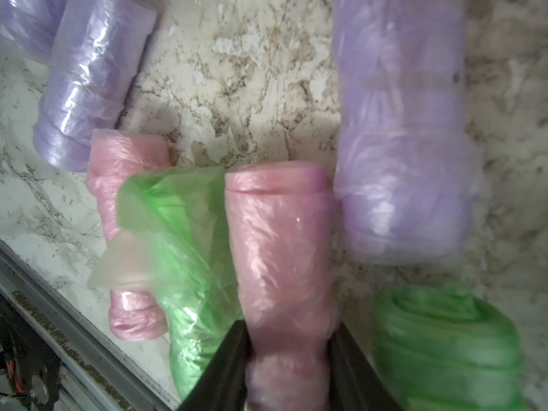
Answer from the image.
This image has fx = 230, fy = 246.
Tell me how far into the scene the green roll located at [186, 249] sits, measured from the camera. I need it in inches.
Roughly 3.6 inches.
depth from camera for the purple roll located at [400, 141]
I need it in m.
Around 0.057 metres.
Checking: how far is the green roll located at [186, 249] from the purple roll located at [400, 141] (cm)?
I'd say 8.0 centimetres.
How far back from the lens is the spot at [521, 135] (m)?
Somewhere near 0.071 metres.
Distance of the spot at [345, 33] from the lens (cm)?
The spot at [345, 33] sits about 6.5 centimetres away.
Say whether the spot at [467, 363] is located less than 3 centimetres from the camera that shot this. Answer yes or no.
No
